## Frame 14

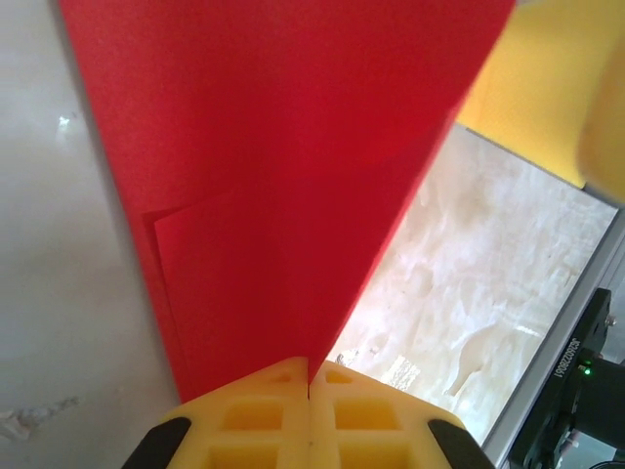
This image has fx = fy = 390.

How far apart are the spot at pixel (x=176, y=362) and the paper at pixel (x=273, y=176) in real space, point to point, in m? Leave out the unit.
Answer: 0.045
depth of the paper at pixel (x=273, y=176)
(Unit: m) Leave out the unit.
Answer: 0.083
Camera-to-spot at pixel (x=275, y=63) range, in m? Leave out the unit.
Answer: 0.076
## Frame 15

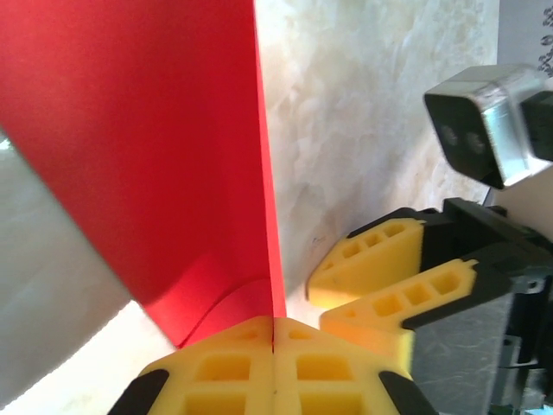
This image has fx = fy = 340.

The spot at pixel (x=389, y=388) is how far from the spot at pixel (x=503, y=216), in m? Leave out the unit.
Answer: 0.119
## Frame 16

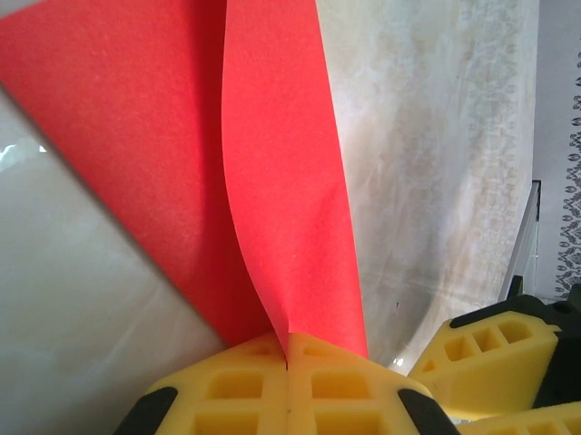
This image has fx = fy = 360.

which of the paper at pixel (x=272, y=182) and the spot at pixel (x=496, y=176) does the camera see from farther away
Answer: spot at pixel (x=496, y=176)
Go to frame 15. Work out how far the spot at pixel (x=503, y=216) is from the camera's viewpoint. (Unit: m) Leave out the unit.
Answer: 0.143
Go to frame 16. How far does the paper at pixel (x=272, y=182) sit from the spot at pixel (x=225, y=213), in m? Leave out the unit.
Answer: 0.017
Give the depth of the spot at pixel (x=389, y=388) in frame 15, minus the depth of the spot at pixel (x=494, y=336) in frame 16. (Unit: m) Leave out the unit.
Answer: -0.074
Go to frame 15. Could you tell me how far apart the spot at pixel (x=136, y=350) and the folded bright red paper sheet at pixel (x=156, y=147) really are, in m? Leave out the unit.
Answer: 0.062
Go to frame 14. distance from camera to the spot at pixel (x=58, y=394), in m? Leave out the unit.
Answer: 0.068
